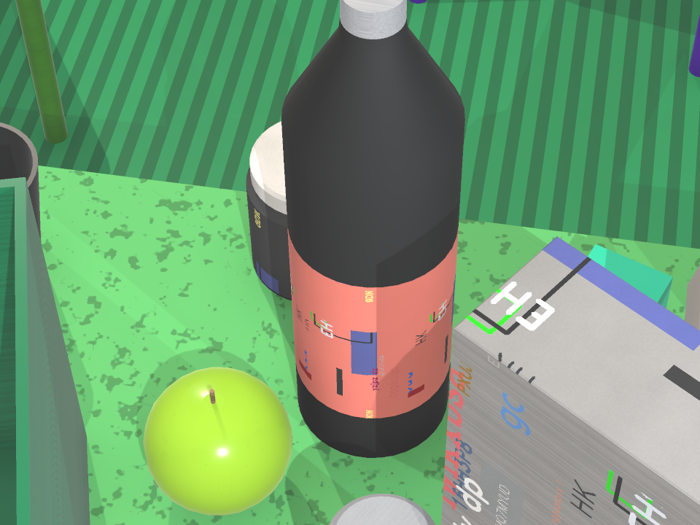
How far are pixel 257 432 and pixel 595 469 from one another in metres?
0.314

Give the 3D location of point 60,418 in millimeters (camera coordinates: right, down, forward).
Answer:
(-144, 78, 833)

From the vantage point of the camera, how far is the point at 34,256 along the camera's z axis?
0.794m

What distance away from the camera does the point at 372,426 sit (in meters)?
0.926

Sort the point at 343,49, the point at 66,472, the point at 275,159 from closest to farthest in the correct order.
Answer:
the point at 343,49, the point at 66,472, the point at 275,159

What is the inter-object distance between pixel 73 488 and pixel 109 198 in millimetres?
273

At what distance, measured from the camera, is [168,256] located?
3.435 ft

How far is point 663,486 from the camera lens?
1.884 feet

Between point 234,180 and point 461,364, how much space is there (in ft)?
4.561

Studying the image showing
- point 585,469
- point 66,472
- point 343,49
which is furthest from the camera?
point 66,472

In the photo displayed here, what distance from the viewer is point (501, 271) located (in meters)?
1.036

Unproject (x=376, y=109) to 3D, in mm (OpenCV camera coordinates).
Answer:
(12, -69, 758)

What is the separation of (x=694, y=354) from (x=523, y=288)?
0.067m

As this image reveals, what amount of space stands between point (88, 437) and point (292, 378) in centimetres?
12.4

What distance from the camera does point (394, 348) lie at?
34.33 inches

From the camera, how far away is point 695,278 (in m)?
0.769

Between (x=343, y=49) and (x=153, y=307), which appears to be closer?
(x=343, y=49)

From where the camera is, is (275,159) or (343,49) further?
(275,159)

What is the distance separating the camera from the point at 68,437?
2.827 ft

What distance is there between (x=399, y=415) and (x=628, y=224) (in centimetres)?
107.5

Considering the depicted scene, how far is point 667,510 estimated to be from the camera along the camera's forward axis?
582 millimetres

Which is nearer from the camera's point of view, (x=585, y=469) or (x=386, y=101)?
(x=585, y=469)

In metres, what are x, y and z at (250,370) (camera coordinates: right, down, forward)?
(-0.059, 0.064, 0.990)
